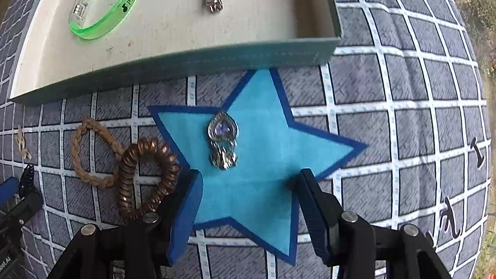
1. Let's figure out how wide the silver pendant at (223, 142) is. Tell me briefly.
That'd be about 0.017 meters.
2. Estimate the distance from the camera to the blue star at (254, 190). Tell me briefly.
Roughly 0.128 meters from the viewpoint.
